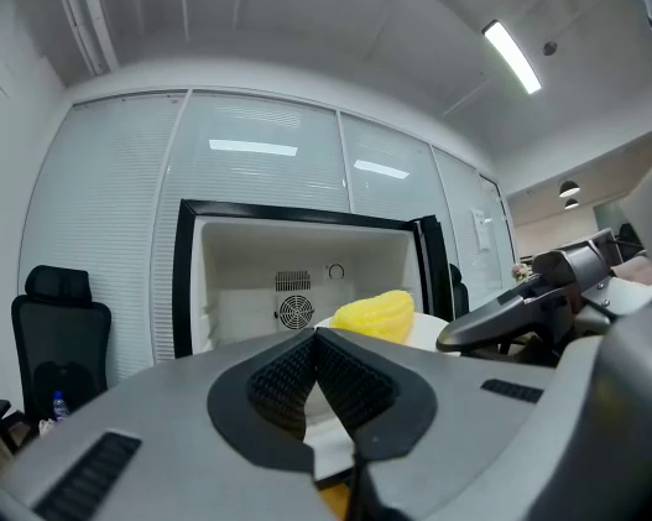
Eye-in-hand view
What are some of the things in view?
A yellow corn-like object, a white plate, an open white-lined box with a vent, a black chair, a gripper and another robot arm are in view.
Could you check which is nearer to the camera, the spot at <287, 279> or the corn near <376, 312>? Reply in plain English.
the corn near <376, 312>
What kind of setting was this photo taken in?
It was taken indoors, in an office-like room with glass partitions and blinds.
Any idea how far the spot at <274, 74> is from the corn near <376, 312>? Reply in plain English.
Around 174.3 cm, point to point.
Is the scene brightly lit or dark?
Brightly lit
Which is the closer of the two, the spot at <276, 354> or the spot at <306, 116>? Reply in plain English.
The spot at <276, 354> is closest.
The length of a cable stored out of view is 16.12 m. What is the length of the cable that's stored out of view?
16.12 m
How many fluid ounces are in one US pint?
16 fluid ounces
Determine the additional camera distance of the spot at <266, 209> over the spot at <382, 383>. Reply in plain English.
15.9 cm farther.
